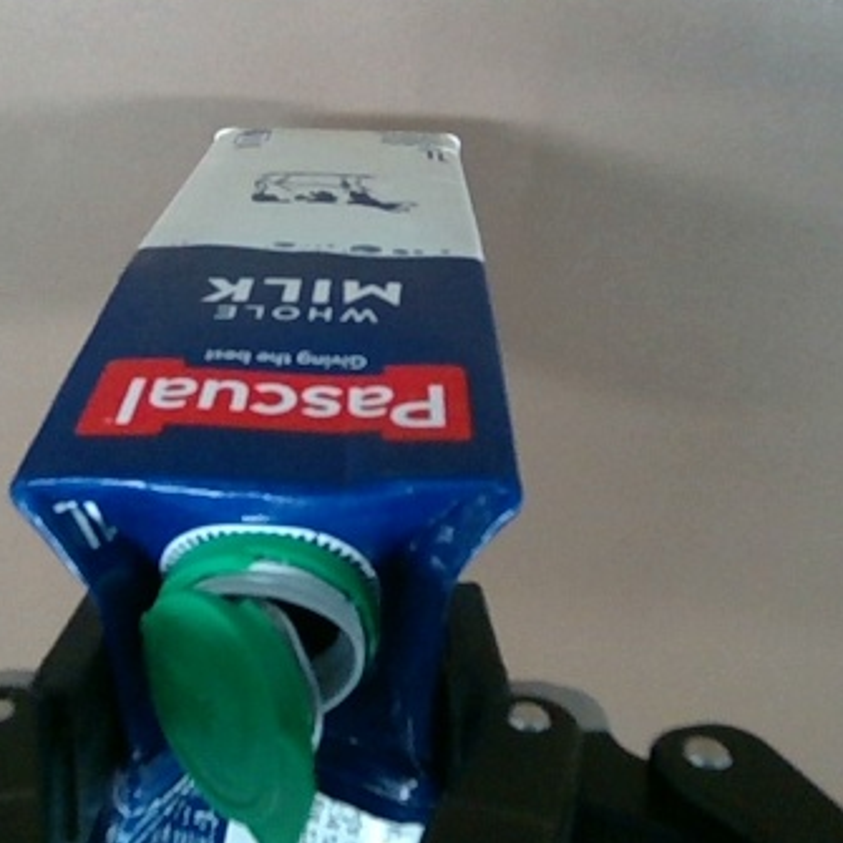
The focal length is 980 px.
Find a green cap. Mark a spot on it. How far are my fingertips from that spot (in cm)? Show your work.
Where the fingertips would meet: at (286, 663), depth ≈ 16.4 cm
Green cap: at (242, 698), depth ≈ 11.8 cm
Forward = object depth − fingertip depth = 11.8 − 16.4 = -4.6 cm
Right of the fingertips ≈ -0.2 cm
Down from the fingertips ≈ -1.3 cm
Total distance = √(forward² + right² + down²) = √((-4.6)² + (-0.2)² + (-1.3)²) = 4.8 cm
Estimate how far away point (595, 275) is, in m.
0.388
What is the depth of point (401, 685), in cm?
13.1
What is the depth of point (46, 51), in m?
0.361
